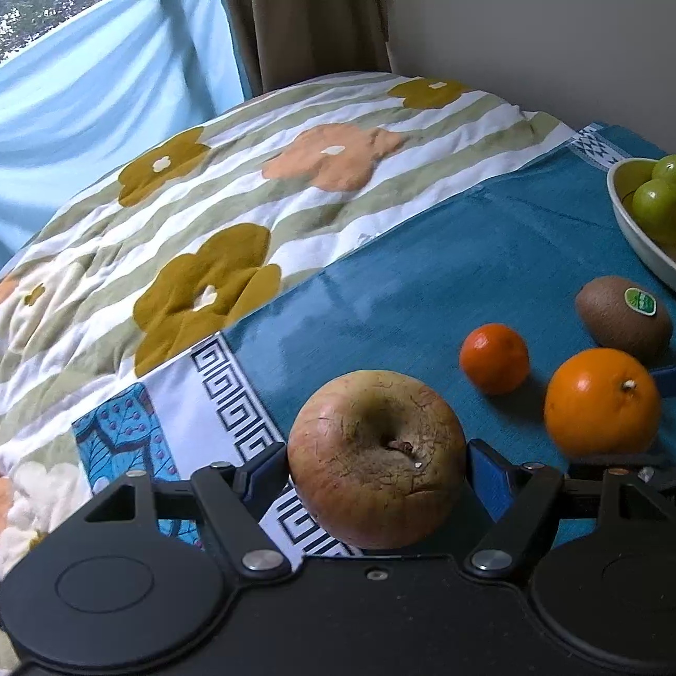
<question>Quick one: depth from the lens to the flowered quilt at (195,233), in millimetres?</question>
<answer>~599 millimetres.</answer>
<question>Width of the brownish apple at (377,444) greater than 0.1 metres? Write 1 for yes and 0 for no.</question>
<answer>0</answer>
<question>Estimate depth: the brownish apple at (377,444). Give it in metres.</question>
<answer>~0.130 metres.</answer>
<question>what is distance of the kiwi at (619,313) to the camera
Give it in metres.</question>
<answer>~0.185 metres.</answer>
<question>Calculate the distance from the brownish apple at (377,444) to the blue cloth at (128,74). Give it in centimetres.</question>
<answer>~143.0 centimetres.</answer>
